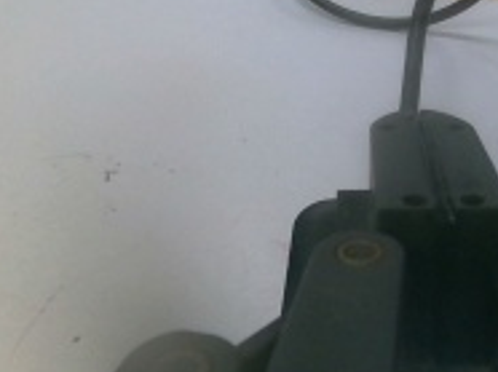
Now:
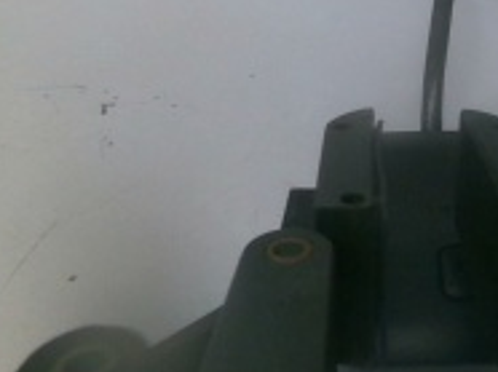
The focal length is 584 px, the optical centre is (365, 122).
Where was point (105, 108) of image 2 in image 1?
[109, 175]
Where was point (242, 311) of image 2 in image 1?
on the gripper
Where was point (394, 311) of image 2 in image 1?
moved
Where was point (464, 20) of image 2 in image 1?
[443, 76]
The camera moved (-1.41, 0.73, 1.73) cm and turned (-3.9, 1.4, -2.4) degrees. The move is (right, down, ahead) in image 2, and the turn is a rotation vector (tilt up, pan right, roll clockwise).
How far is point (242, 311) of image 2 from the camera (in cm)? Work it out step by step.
Same point in image 1: it moves with the camera, so can't triangulate
Estimated depth ~ 6.0 cm
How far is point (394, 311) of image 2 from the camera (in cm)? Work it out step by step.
Same point in image 1: it moved, so can't triangulate
Estimated depth ~ 8.5 cm
